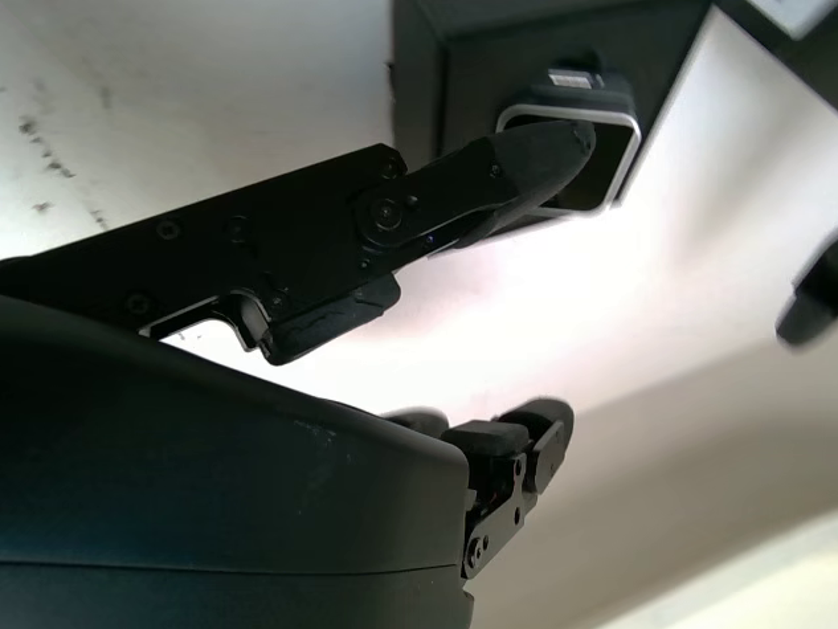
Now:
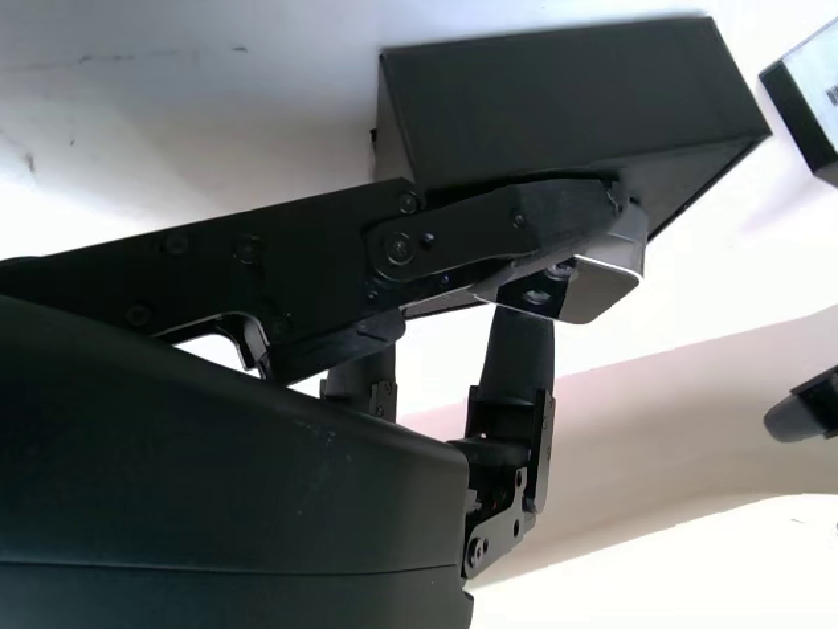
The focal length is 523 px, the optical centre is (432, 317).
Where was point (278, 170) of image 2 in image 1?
[310, 108]
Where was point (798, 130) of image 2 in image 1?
[751, 28]
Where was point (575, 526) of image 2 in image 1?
[629, 581]
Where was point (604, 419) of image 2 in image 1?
[637, 461]
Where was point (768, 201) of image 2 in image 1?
[747, 156]
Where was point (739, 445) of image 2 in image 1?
[783, 471]
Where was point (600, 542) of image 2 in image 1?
[659, 589]
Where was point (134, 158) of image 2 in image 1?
[191, 92]
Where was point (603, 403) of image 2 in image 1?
[633, 445]
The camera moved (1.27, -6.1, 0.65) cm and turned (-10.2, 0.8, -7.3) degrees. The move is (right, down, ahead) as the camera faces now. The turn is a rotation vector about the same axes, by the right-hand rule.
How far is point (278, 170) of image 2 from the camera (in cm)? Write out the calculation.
Match in image 1: (310, 108)
Lens distortion: small
Corrected for the turn = (310, 108) rotated by (10.2, -0.8, 7.3) degrees = (327, -27)
Parallax in y = -27 − 170 = -197 px
Pixels from centre = -27 − 317 = -344 px
Depth = (focal length × move down − pixels from centre × move ahead) / parallax = (523 × (-6.1) − (-344) × 0.65) / (-197) = (-3190.3 − (-223.6)) / (-197) = -2966.7 / (-197) = 15.1 cm
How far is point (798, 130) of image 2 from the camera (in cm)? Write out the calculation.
Match in image 1: (751, 28)
Lens distortion: small
Corrected for the turn = (751, 28) rotated by (10.2, -0.8, 7.3) degrees = (822, -54)
Parallax in y = -54 − 130 = -184 px
Pixels from centre = -54 − 317 = -371 px
Depth = (focal length × move down − pixels from centre × move ahead) / parallax = (523 × (-6.1) − (-371) × 0.65) / (-184) = (-3190.3 − (-241.15)) / (-184) = -2949.15 / (-184) = 16.0 cm
